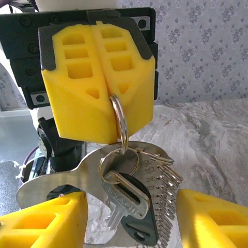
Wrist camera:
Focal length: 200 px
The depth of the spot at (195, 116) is 0.674m.
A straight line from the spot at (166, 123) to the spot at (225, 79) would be 0.351m long.
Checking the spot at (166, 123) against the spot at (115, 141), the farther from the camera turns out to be the spot at (166, 123).
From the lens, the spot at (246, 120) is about 0.656m away.
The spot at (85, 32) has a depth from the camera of 0.103m.
